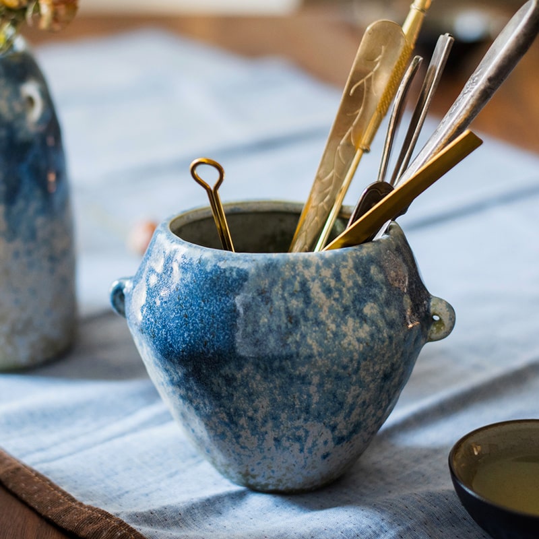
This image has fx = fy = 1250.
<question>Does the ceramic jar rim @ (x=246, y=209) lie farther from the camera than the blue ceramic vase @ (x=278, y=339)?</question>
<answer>yes</answer>
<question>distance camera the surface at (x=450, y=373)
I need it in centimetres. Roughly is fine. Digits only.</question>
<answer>49</answer>
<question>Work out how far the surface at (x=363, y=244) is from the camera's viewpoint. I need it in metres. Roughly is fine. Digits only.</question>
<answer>0.38</answer>
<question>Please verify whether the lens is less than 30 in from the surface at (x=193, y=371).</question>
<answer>yes</answer>
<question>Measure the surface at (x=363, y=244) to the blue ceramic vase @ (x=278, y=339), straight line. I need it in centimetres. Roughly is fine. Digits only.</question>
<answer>4</answer>
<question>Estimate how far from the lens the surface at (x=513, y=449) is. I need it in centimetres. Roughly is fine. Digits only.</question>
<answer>38</answer>
